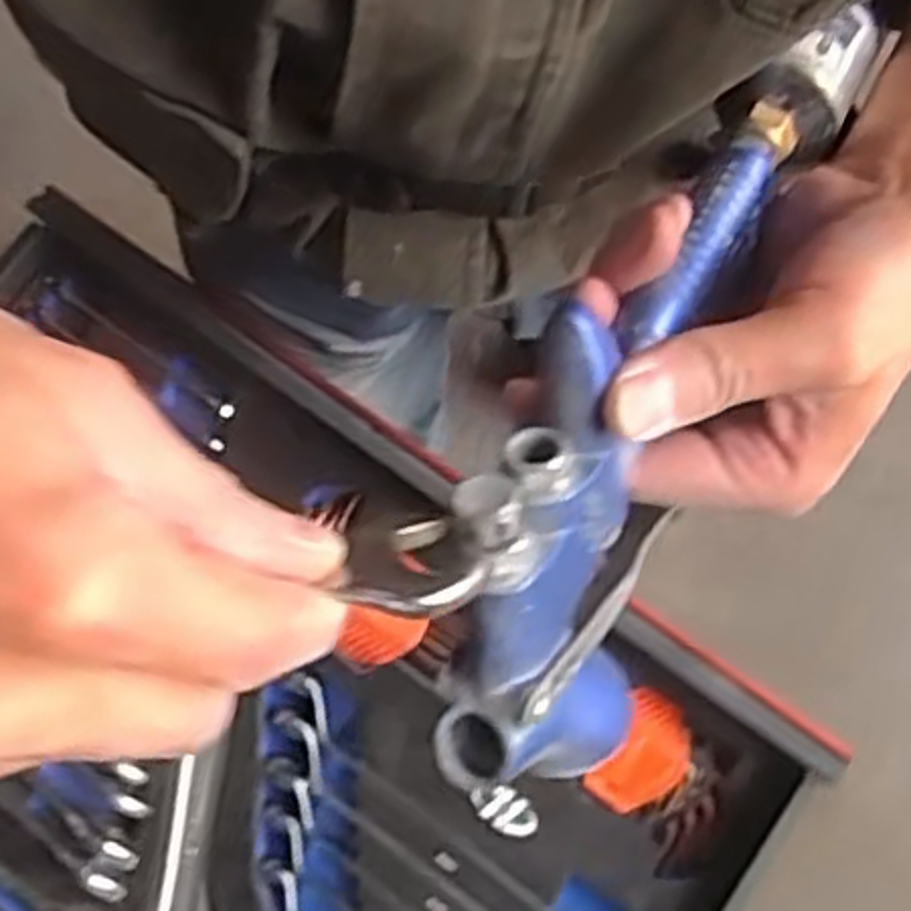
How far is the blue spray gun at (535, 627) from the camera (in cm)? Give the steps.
Endpoints: (757, 74), (480, 792)
Physical size ≈ 19.7 cm
Size in pixels = √((757 − 480)² + (792 − 74)²) = 770 px
Focal length ≈ 1200 px
Distance from the camera = focal length × physical size / size in pixels = 1200 × 19.7 / 770 = 30.7 cm
